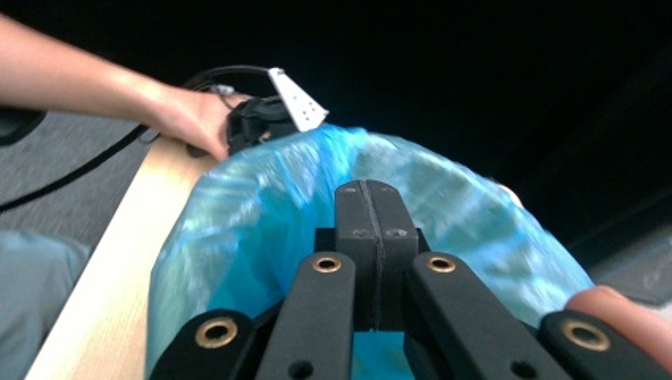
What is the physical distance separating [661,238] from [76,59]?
1668 mm

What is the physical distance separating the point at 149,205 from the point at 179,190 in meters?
0.035

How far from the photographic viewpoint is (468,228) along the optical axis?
0.682 feet

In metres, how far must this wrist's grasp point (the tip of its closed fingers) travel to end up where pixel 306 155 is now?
0.064

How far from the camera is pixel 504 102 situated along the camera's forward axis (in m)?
1.270

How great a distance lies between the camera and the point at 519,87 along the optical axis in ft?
4.027

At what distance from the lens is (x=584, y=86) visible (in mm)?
1202

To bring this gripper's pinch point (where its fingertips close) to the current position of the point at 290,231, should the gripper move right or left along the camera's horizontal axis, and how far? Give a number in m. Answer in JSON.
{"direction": "left", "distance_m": 0.028}

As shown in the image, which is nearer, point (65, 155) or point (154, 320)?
point (154, 320)

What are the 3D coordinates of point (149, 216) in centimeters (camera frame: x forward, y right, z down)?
(34.6, -18.7, 2.7)

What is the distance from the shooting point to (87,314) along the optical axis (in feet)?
0.887

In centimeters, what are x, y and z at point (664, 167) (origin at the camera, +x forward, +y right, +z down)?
(104.5, 100.6, -6.9)

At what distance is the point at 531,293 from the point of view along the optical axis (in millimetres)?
185

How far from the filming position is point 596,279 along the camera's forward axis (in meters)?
1.428

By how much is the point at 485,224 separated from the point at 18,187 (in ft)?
4.118

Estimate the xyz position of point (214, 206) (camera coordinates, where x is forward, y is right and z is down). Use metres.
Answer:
(0.131, -0.046, 0.006)

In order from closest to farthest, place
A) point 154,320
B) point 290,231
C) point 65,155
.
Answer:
1. point 154,320
2. point 290,231
3. point 65,155

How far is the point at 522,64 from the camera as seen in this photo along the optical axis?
116.7 cm

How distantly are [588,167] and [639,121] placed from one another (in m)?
0.199

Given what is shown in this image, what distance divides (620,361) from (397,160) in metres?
0.170

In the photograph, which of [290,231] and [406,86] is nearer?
[290,231]

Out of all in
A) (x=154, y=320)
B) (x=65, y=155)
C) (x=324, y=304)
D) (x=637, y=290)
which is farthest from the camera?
(x=637, y=290)

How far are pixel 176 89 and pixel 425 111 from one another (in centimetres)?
110.4

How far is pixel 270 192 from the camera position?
0.482 ft

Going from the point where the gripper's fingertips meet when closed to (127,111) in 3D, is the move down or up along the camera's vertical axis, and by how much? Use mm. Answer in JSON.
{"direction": "up", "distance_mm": 86}

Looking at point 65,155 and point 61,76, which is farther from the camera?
point 65,155

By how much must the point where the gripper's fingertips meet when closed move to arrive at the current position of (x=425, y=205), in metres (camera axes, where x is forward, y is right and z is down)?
(0.102, 0.048, 0.003)
